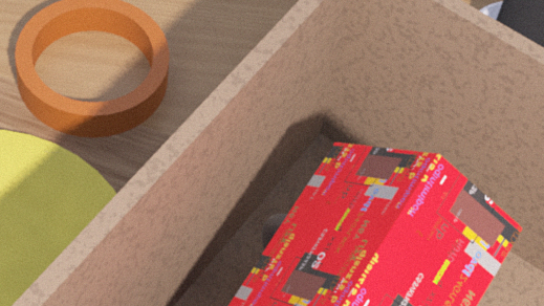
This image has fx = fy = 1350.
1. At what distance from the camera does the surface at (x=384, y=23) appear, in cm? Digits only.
75.8
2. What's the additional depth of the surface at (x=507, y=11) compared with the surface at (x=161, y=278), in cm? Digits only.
11.8
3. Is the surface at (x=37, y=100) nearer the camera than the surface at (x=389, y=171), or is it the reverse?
surface at (x=389, y=171)
